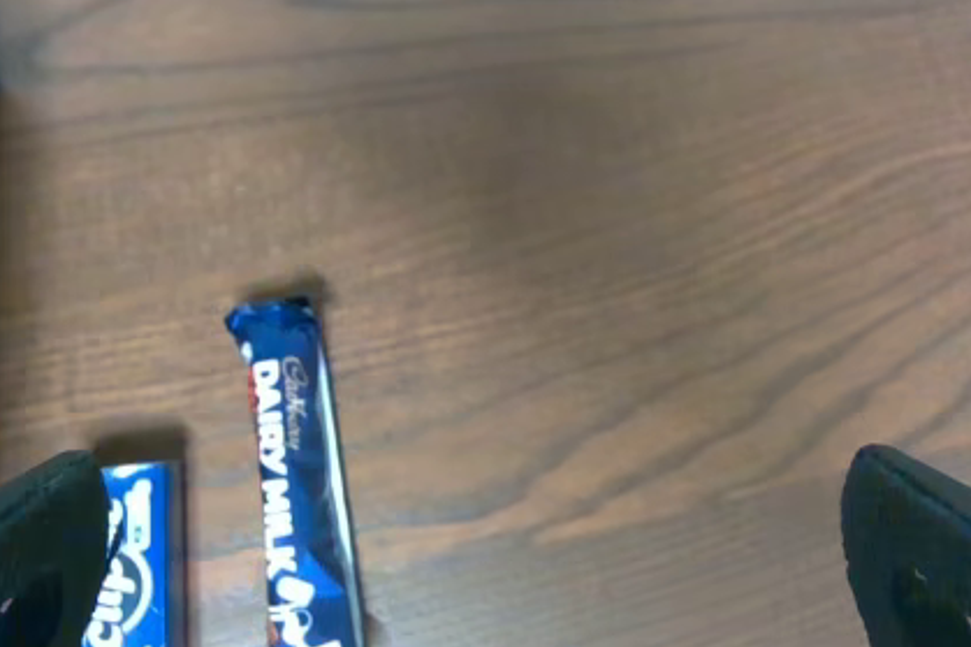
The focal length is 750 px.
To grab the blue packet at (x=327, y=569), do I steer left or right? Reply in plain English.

To reach the blue packet at (x=327, y=569), the hand has to go left.

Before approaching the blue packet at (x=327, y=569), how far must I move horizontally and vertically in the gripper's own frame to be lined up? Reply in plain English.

The in-plane displacement from the gripper axis to the blue packet at (x=327, y=569) amounts to 4.8 centimeters left and 14.6 centimeters down.

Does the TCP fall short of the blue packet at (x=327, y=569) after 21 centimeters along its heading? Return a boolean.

false

